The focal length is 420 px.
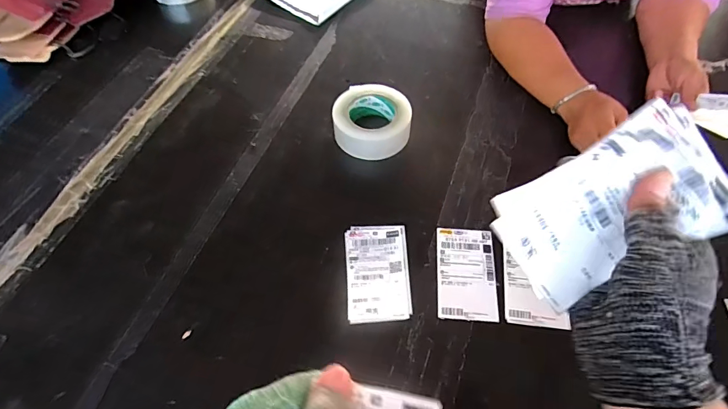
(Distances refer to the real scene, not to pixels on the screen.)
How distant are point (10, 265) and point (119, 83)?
1.250 feet

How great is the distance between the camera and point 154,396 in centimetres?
50.1

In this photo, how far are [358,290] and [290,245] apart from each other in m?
0.116

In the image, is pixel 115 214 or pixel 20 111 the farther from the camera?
pixel 20 111

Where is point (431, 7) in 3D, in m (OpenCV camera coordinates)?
(0.147, -0.427, 0.920)

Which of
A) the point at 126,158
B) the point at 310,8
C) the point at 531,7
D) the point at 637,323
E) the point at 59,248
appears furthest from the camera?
the point at 310,8

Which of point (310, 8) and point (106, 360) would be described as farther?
point (310, 8)

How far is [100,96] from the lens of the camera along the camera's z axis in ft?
2.579

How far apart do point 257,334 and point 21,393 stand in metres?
0.275

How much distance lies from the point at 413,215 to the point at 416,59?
35.8 cm

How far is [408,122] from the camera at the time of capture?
68.0 centimetres

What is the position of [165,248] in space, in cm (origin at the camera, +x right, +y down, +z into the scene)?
(-28.4, 6.3, 60.4)

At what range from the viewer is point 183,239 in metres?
0.614

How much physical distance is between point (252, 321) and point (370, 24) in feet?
2.110

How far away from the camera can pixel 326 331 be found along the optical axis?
53.9 centimetres

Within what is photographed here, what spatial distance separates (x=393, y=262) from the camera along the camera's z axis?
1.945 ft

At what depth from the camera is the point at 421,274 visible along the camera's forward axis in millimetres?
584

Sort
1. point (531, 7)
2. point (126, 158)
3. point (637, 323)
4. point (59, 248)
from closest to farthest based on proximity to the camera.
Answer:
point (637, 323) < point (59, 248) < point (126, 158) < point (531, 7)

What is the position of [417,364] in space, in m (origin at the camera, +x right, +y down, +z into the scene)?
(0.066, 0.197, 0.520)

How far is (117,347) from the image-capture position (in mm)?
532

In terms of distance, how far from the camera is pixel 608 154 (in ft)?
0.847

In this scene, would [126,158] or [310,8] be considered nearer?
[126,158]

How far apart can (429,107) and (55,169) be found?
631 millimetres
